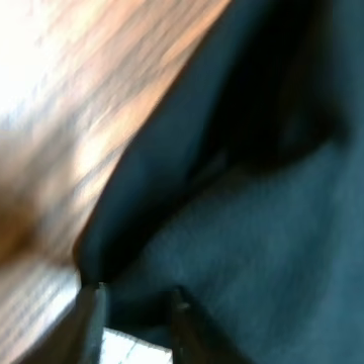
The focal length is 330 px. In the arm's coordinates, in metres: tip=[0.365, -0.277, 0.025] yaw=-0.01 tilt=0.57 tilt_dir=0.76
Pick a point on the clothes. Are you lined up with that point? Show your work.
Clothes: pixel (300, 202)
Going straight down, the gripper lands at: (103, 266)
Gap right in the image ≈ 0.090 m
Gap up in the image ≈ 0.021 m
Image right, in the arm's axes = (cos(yaw), sin(yaw)) = (cos(-0.01), sin(-0.01)) = (1.000, -0.010)
Image up, in the arm's axes = (-sin(yaw), cos(yaw)) = (0.010, 1.000)
Move = gap right * image right + gap up * image up = 0.090 * (1.000, -0.010) + 0.021 * (0.010, 1.000) = (0.090, 0.020) m
Goal = tip + move = (0.365, -0.277) + (0.090, 0.020) = (0.455, -0.257) m
Length of the move = sqrt(0.090^2 + 0.020^2) = 0.092 m
Lined up (within 0.02 m)? 0.092 >= 0.02, so no
